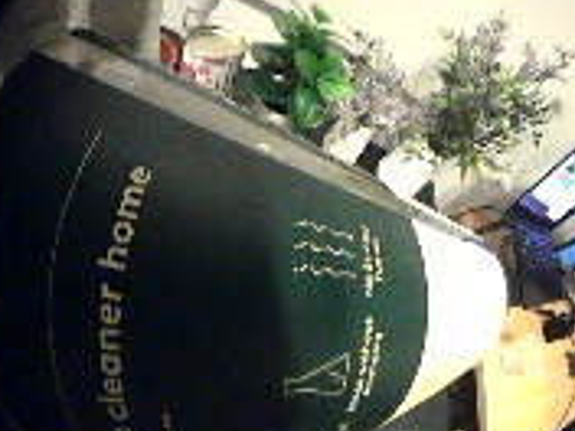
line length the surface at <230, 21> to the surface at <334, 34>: 34.7 centimeters
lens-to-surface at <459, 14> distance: 29.6 centimeters
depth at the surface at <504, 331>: 41.7 centimeters
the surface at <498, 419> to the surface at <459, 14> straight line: 88.1 centimeters
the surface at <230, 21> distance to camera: 49.3 centimeters
